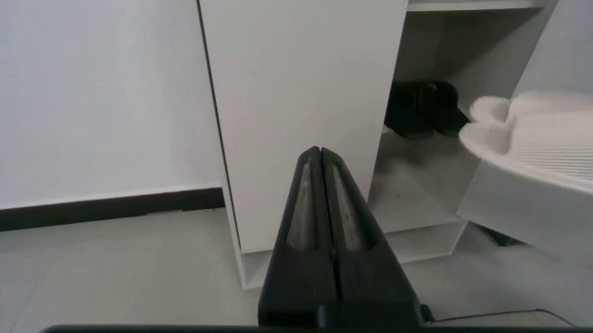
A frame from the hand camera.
Question: Point 119,66: less than 90 cm from camera? True or false?
Answer: true

Question: What's the range from the camera to point 231,167 in cm? A rough figure will do.
Answer: It's roughly 52 cm from the lens.

Question: how far point 65,311 from point 119,66
Answer in cm. A rough figure will do.
Answer: Somewhere around 53 cm.

Question: please estimate depth for point 48,173
Answer in cm. A rough figure will do.
Answer: The depth is 72 cm.

Question: Please estimate how far point 199,242 lies from point 231,167. Answer in cm. A rough figure will do.
Answer: Best guess: 36 cm.

Question: How far back from the lens is point 199,242 in cm? A rough figure will do.
Answer: 78 cm.

Question: Along the viewing direction, how far away is point 499,297 in cm? A rough figure will do.
Answer: About 70 cm.

